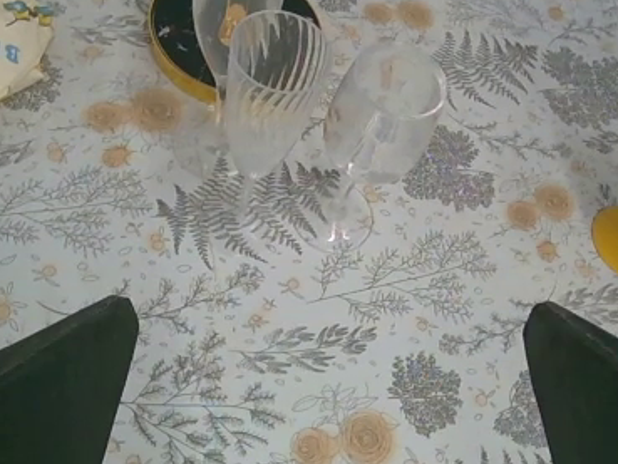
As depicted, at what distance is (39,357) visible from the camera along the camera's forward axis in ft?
0.355

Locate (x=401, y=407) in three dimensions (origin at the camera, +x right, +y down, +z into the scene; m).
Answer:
(0.069, 0.130, 0.480)

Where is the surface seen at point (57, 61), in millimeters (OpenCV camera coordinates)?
(-209, -143, 552)

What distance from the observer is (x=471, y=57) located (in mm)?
656

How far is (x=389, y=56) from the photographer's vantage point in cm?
38.9

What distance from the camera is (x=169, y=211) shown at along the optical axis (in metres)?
0.512

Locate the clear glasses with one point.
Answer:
[386,113]

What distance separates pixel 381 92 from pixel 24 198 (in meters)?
0.282

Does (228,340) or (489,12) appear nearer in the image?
(228,340)

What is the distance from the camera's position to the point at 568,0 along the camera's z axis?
730 millimetres

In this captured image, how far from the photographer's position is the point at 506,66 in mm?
661

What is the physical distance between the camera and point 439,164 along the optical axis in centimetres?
58.7

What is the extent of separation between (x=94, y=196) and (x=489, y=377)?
337 millimetres

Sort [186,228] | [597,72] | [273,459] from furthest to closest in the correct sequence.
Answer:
[597,72], [186,228], [273,459]

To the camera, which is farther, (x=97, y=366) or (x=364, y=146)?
(x=364, y=146)

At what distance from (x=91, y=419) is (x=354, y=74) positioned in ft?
0.966

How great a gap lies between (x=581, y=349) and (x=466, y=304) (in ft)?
1.384

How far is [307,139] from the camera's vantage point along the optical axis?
1.868 feet
